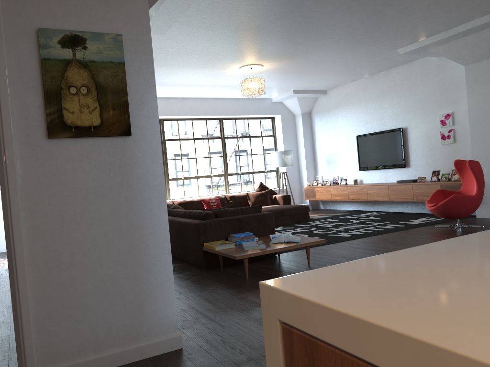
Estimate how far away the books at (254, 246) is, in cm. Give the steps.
Edge pixels: (242, 246), (265, 244)
Real size ~ 24.4 cm
Size in pixels = sqrt((265 - 242)**2 + (246 - 244)**2) = 23 px
Focal length ~ 420 px
Depth = focal length * real size / size in pixels = 420 * 24.4 / 23 = 445.6 cm
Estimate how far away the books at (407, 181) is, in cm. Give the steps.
Edge pixels: (396, 181), (417, 180)
Real size ~ 42.2 cm
Size in pixels = sqrt((417 - 396)**2 + (181 - 180)**2) = 21 px
Depth = focal length * real size / size in pixels = 420 * 42.2 / 21 = 844.0 cm
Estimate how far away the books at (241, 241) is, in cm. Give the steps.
Edge pixels: (228, 240), (258, 239)
Real size ~ 34.9 cm
Size in pixels = sqrt((258 - 228)**2 + (240 - 239)**2) = 30 px
Depth = focal length * real size / size in pixels = 420 * 34.9 / 30 = 488.6 cm
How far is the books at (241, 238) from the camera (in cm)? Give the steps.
Edge pixels: (227, 239), (255, 237)
Real size ~ 32.1 cm
Size in pixels = sqrt((255 - 227)**2 + (239 - 237)**2) = 28 px
Depth = focal length * real size / size in pixels = 420 * 32.1 / 28 = 481.5 cm
